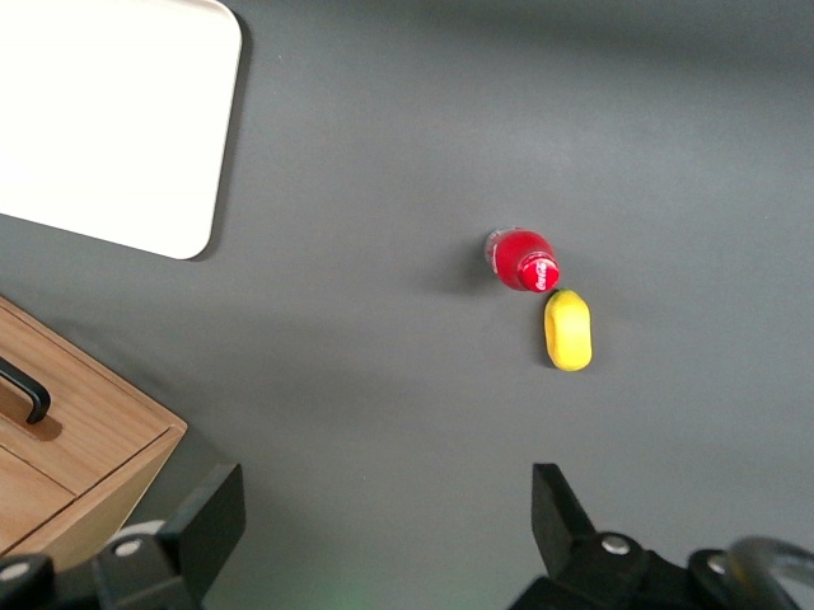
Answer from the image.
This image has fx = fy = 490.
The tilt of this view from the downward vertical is 12°.
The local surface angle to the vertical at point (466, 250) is 90°.
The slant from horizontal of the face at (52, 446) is 88°.
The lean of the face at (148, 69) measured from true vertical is 89°.
